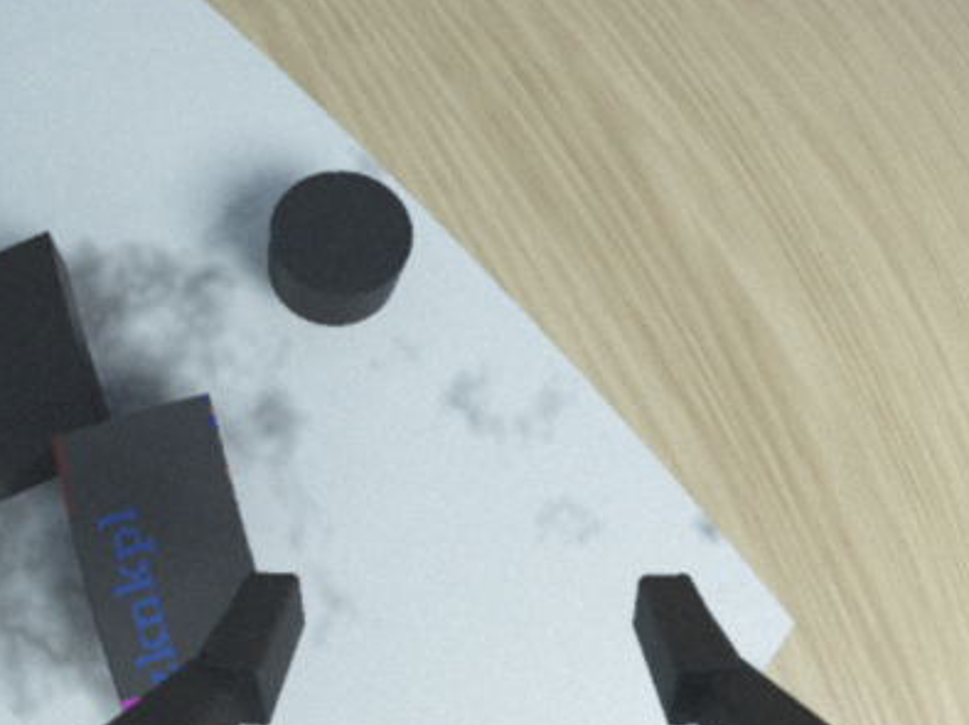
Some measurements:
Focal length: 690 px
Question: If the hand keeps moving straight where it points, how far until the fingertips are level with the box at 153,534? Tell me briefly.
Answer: About 0.019 metres, forward only.

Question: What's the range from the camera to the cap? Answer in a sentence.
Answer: I'd say 0.181 metres.

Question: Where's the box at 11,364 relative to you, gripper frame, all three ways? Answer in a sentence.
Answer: Travel 0.119 metres to the left, 0.039 metres up and 0.043 metres forward.

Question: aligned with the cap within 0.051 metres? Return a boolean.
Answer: false

